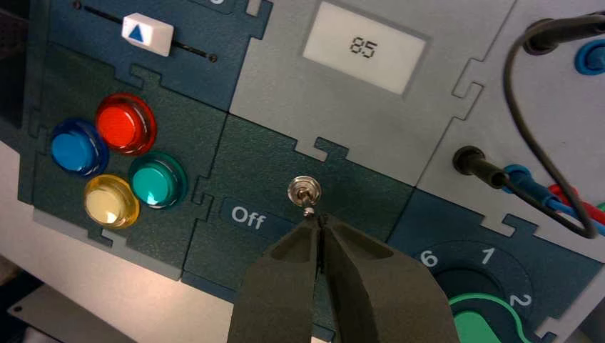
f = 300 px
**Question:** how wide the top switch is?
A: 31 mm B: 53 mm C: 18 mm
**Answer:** C

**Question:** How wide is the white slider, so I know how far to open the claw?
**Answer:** 14 mm

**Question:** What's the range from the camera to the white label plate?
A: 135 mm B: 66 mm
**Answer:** A

